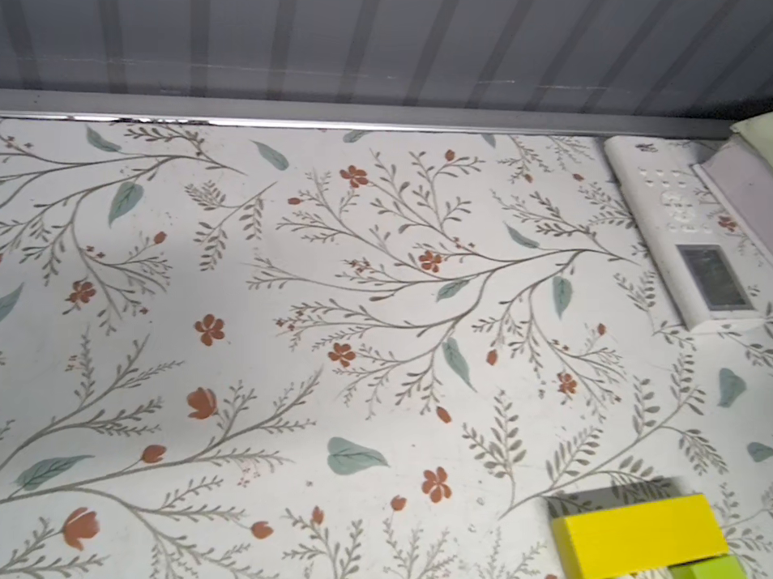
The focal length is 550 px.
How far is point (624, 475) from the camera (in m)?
0.308
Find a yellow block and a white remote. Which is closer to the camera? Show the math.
Yellow block: pixel (629, 539), depth ≈ 27.6 cm
White remote: pixel (662, 189), depth ≈ 40.3 cm
Compare the depths: 27.6 < 40.3
Closer to the camera: yellow block
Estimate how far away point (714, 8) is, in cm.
42.1
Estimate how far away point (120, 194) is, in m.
0.329
